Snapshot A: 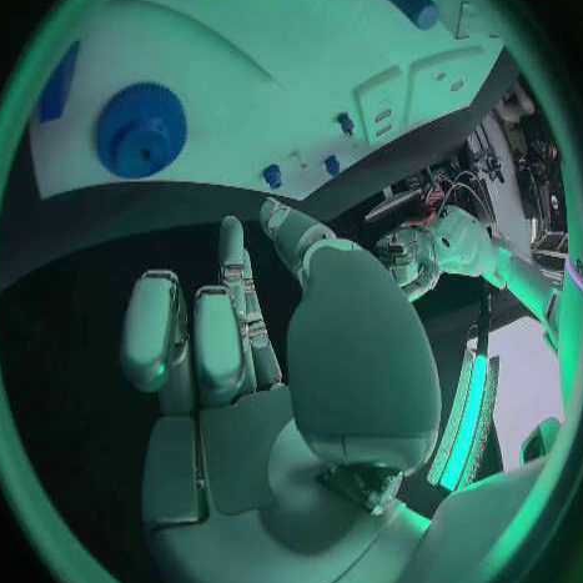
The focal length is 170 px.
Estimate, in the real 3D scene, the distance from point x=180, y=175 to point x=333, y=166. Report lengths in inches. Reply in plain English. Just about 8.1 inches.
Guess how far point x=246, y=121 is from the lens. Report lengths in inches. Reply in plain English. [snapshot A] Close to 4.3 inches.
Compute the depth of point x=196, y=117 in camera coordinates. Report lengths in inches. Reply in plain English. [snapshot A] 3.3 inches or so.
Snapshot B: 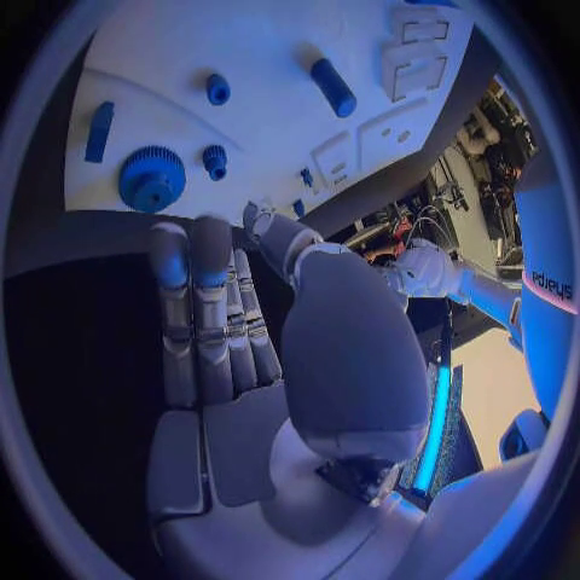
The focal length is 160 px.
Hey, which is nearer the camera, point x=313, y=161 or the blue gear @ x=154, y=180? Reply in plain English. The blue gear @ x=154, y=180 is closer.
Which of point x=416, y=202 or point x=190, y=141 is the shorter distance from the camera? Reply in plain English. It looks like point x=190, y=141 is nearer.
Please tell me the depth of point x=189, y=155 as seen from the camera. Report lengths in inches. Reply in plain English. The depth is 4.3 inches.
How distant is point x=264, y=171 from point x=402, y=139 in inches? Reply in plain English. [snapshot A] Somewhere around 10.3 inches.
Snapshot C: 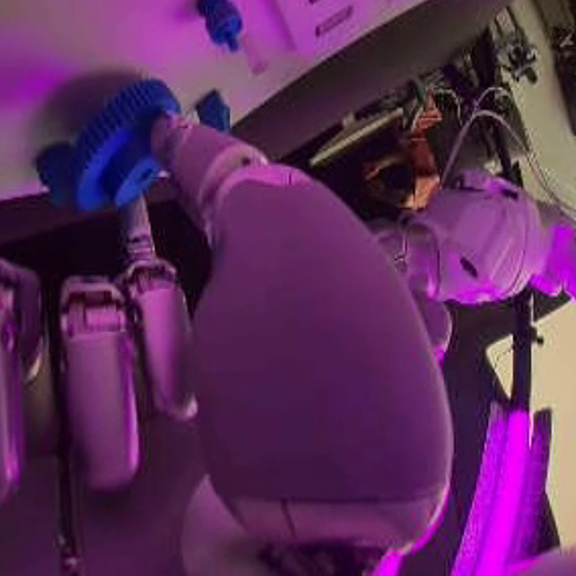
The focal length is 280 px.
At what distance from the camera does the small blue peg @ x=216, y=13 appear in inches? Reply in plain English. Estimated at 3.0 inches.
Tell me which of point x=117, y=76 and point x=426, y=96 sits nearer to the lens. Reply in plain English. That's point x=117, y=76.
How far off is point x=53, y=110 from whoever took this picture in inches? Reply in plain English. Close to 2.9 inches.
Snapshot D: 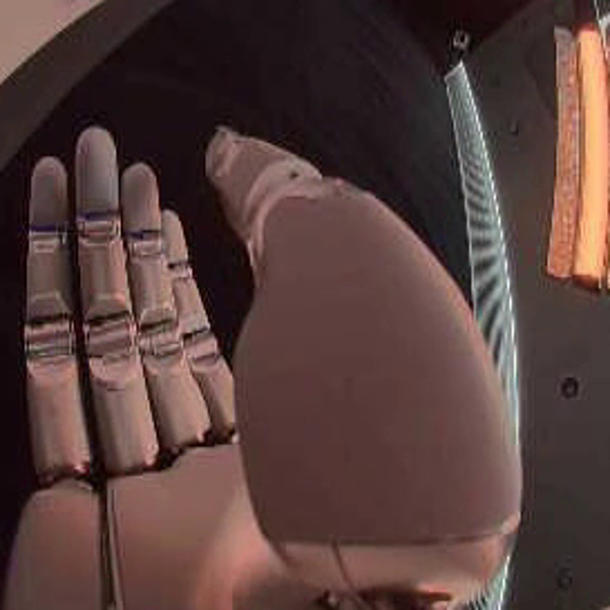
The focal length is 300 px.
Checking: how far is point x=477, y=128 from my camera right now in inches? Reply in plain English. I'd estimate 79.5 inches.
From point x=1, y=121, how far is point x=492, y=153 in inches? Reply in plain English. Roughly 95.5 inches in a straight line.
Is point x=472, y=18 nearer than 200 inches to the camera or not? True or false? True.
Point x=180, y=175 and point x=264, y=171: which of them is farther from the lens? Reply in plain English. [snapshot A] It would be point x=264, y=171.
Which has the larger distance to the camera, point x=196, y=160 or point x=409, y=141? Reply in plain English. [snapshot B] I'd go with point x=409, y=141.
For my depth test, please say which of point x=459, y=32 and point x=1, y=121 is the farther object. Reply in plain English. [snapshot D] Point x=459, y=32 sits farther back.
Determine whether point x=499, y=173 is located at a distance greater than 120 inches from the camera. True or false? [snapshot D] False.
